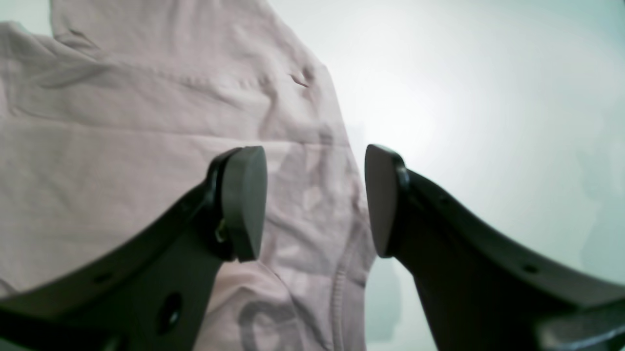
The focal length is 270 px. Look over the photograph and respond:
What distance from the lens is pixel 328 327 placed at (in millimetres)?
214

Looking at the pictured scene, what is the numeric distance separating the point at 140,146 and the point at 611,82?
539 millimetres

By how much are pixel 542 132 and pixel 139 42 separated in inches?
16.46

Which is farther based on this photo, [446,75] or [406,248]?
[446,75]

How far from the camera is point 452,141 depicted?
0.896ft

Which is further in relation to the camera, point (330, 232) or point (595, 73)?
point (595, 73)

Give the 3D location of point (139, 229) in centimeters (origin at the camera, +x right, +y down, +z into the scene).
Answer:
(-13.7, 4.3, 21.0)

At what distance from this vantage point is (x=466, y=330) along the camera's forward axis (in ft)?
0.20

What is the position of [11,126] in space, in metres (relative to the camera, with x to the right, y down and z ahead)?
(-0.238, -0.039, 0.206)

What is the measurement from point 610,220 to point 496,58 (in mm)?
229

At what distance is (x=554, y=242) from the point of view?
282 millimetres

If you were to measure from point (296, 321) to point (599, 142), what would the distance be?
40.0 cm

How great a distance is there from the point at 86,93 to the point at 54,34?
59 millimetres

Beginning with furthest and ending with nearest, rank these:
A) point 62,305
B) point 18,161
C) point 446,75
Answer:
point 446,75, point 18,161, point 62,305

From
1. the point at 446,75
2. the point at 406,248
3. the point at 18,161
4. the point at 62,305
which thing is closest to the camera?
the point at 62,305

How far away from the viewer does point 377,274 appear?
23.9 cm

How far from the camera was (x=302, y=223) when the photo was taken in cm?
22.4

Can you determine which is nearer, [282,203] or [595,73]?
[282,203]

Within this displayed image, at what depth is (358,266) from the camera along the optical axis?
9.10 inches

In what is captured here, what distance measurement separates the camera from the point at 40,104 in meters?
0.21

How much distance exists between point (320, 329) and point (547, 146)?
0.31m

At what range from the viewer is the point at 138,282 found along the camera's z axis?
0.06 metres

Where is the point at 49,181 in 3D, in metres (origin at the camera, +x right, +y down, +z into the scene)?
(-0.206, 0.004, 0.205)
